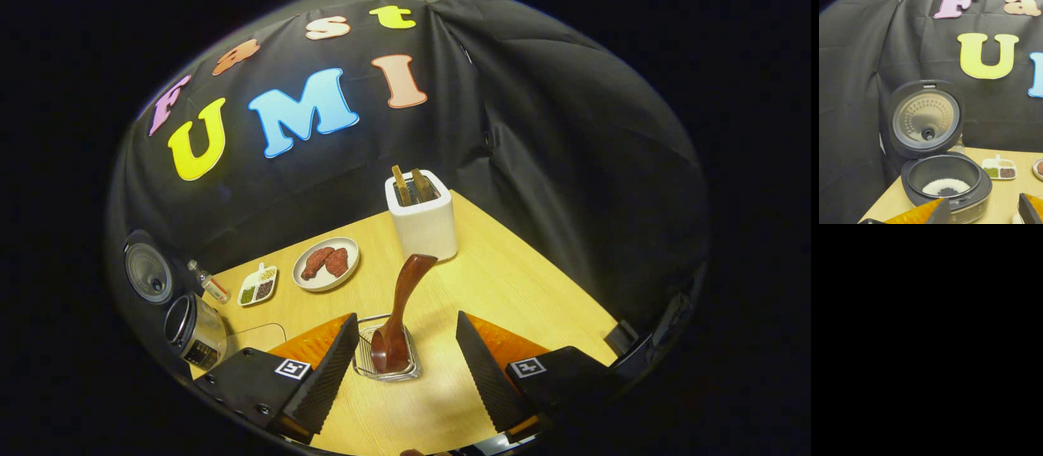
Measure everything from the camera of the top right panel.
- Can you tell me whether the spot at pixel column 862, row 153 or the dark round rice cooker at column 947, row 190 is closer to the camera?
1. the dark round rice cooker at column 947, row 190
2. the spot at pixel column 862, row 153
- 1
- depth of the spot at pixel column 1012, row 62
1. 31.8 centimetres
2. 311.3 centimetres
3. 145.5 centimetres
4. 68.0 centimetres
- 4
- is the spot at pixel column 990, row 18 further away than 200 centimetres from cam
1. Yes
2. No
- 2
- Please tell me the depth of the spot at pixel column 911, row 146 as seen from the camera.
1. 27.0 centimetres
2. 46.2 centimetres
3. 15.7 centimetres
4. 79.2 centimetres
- 2
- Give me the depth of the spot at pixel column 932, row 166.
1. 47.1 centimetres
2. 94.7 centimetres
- 1
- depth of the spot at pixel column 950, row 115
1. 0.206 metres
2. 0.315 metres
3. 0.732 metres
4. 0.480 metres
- 4
